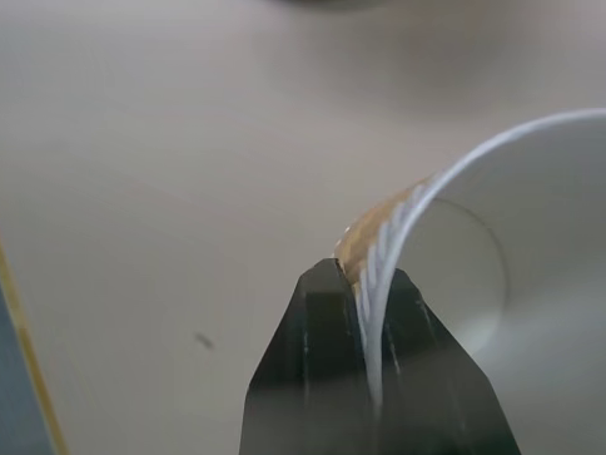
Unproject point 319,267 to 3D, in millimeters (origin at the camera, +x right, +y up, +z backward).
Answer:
(3, -7, -83)

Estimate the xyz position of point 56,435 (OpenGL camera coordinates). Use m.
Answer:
(-0.090, -0.076, -0.179)

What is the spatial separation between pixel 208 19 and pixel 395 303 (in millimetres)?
155

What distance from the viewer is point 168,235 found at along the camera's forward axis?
0.619 feet

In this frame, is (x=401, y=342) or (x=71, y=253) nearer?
(x=401, y=342)

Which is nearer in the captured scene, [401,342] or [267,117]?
[401,342]

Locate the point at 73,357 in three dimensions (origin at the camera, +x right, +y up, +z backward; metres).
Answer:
(-0.086, -0.049, -0.182)

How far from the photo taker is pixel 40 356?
18.1cm

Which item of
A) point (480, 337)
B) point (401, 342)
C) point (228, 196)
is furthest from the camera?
point (228, 196)

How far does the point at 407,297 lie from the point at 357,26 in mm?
151

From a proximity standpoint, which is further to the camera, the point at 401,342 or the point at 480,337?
the point at 480,337

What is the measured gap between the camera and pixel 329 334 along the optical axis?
2.64 inches

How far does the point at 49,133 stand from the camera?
0.181 m

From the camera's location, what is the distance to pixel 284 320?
72mm

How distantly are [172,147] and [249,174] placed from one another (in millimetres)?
31

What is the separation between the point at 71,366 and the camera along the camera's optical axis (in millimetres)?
182

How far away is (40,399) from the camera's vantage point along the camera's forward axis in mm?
183

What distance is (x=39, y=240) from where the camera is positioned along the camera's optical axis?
18.1 centimetres

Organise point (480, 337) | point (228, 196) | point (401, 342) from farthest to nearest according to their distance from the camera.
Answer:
1. point (228, 196)
2. point (480, 337)
3. point (401, 342)

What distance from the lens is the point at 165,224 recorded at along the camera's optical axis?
18.8 centimetres

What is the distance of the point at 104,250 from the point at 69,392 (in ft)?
0.179

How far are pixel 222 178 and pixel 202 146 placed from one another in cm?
1.5
